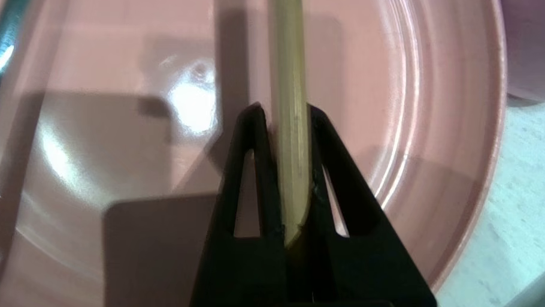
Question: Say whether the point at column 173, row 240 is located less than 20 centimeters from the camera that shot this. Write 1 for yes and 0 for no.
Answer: 1

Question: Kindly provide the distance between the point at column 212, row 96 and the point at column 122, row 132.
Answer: About 3.3 centimeters.

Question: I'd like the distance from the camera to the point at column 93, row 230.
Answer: About 12.6 centimeters.

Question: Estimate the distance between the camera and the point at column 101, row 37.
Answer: About 12.9 centimeters.

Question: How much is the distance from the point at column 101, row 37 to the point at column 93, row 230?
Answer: About 6.5 centimeters.

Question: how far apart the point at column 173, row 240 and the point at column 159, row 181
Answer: About 2.0 centimeters.

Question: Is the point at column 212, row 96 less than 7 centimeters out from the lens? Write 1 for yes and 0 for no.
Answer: 0

